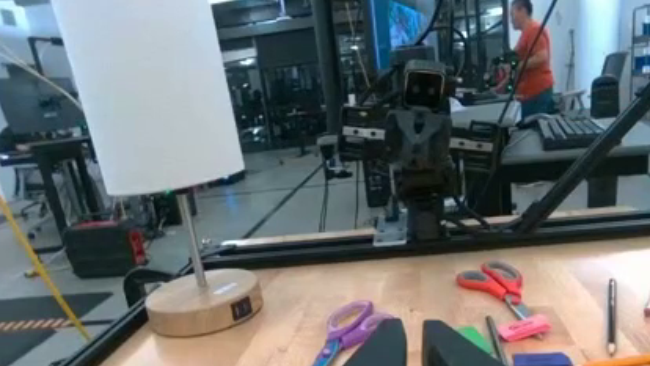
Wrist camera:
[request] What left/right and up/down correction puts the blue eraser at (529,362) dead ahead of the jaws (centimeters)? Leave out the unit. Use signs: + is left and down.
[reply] (-13, 18)
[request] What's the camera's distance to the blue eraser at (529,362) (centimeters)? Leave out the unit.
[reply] 44
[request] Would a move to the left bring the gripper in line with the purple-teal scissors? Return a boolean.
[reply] true
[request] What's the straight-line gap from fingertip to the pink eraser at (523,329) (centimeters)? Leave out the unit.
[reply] 41
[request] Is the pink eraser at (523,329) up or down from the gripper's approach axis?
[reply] down
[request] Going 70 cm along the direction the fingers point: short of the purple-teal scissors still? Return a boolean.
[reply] false
